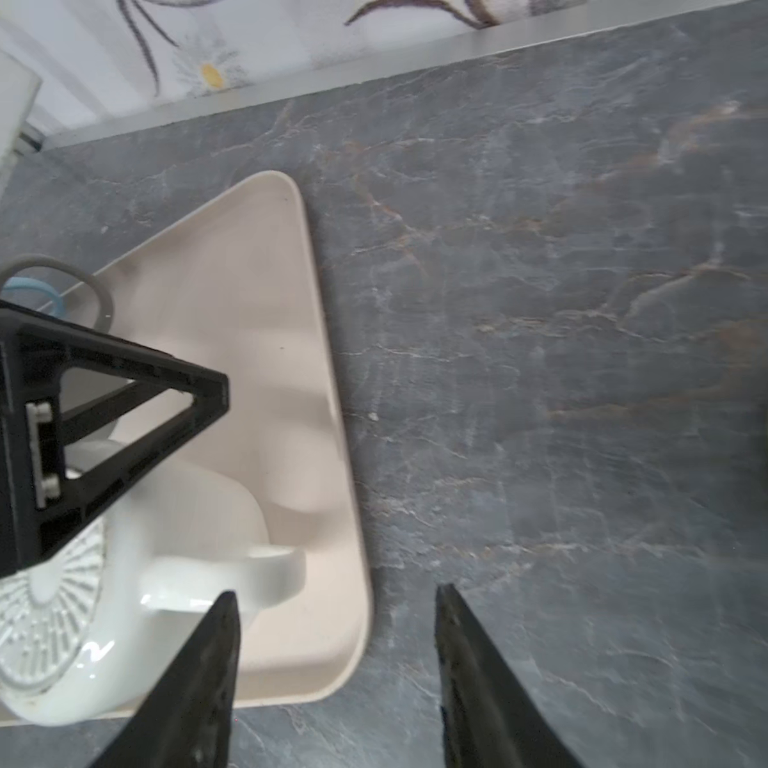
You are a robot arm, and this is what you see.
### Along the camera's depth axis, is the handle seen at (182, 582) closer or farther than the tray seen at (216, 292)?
closer

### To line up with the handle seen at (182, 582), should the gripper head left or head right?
left

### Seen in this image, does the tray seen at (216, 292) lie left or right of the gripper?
left

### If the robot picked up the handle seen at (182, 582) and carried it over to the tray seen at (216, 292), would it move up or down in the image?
up

